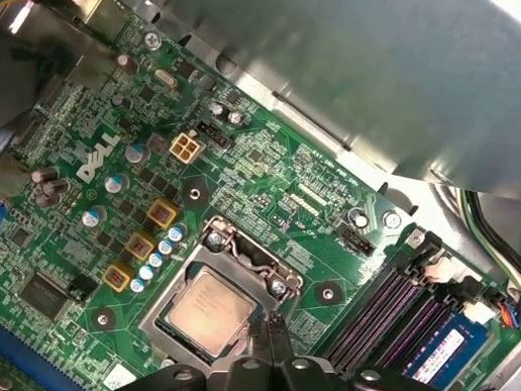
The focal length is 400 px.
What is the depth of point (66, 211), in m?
0.186
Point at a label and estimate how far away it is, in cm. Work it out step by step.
Location: (86, 173)
Endpoints: (81, 179), (111, 137)
Size in the image = √((111 - 81)² + (179 - 137)²) = 52 px
True size ≈ 2.4 cm
Distance from the camera = focal length × true size / size in the image = 400 × 2.4 / 52 = 18.5 cm
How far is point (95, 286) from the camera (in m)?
0.188
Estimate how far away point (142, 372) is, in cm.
18.9
